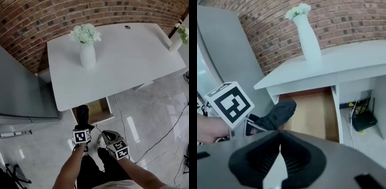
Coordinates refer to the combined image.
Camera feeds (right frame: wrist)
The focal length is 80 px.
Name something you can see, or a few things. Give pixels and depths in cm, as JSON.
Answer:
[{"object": "drawer", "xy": [314, 113], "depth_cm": 41.9}, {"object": "umbrella", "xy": [275, 114], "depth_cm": 24.5}]

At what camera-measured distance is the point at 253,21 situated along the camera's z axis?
58.7cm

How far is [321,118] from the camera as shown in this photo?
0.39 metres

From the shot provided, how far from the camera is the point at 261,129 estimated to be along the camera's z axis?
0.17 metres

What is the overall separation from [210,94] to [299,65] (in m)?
0.38

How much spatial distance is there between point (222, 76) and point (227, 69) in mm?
73

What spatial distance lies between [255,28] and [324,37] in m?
0.72

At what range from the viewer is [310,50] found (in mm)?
377

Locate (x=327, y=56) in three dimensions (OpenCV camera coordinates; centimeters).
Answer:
(19.2, -19.5, 37.7)

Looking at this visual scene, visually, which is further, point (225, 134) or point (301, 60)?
point (301, 60)

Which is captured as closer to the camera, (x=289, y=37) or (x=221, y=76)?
(x=221, y=76)

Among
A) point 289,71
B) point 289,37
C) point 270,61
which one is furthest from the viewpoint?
point 270,61

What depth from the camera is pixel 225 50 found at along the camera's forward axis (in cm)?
42.0

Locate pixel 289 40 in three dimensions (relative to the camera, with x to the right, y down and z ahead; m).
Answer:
(-0.012, -0.529, 0.685)

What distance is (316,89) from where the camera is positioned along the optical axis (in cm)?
44.6

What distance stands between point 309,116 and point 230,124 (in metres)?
0.38

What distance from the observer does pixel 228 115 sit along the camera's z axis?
107 millimetres

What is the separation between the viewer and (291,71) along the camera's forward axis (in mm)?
344
